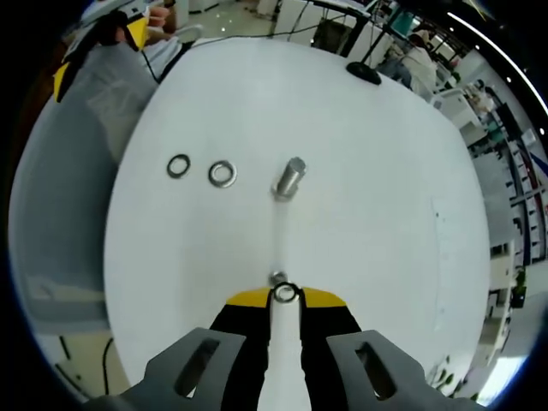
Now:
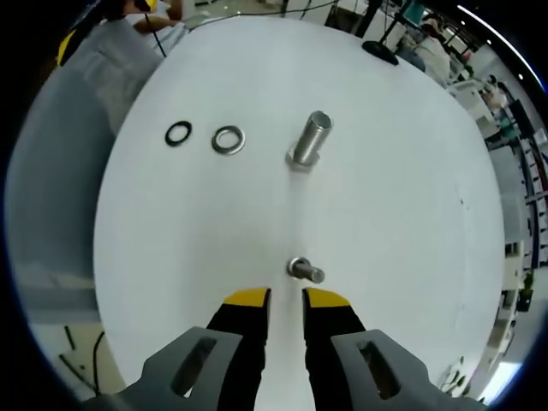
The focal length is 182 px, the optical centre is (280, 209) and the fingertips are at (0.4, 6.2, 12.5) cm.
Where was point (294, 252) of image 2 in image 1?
[276, 268]
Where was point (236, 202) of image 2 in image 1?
[230, 228]
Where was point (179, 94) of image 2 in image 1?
[175, 125]
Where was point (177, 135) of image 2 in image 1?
[177, 168]
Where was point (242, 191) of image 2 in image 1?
[235, 219]
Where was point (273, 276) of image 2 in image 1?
[260, 287]
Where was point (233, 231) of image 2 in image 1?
[227, 252]
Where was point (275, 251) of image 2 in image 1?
[260, 268]
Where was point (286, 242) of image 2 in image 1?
[270, 261]
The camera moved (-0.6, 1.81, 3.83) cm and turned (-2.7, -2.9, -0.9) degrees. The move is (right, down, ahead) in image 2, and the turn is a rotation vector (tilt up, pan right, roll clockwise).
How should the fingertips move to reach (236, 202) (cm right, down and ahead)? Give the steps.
Same point in image 1: (230, 228)
Lens distortion: too large to triangulate
Estimated depth ≈ 16.5 cm
Right of the camera = (x - centre x) × depth / focal length = (236 - 280) × 16.5 / 182 = -4.0 cm
Down from the camera = (y - centre y) × depth / focal length = (202 - 209) × 16.5 / 182 = -0.6 cm
Offset = (right, down, depth) - fingertips = (-4.0, -0.6, 16.5) - (0.4, 6.2, 12.5) = (-4.4, -6.8, 4.0) cm
Is that point where the fingertips would close? no
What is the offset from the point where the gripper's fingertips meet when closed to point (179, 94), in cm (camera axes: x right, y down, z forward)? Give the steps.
Same point in image 1: (175, 125)
Lens distortion: too large to triangulate
Estimated depth ≈ 18.3 cm
Right of the camera ≈ -13.7 cm
Down from the camera ≈ -15.7 cm
Offset = (right, down, depth) - fingertips = (-13.7, -15.7, 18.3) - (0.4, 6.2, 12.5) = (-14.1, -21.9, 5.8) cm
Is that point where the fingertips would close? no
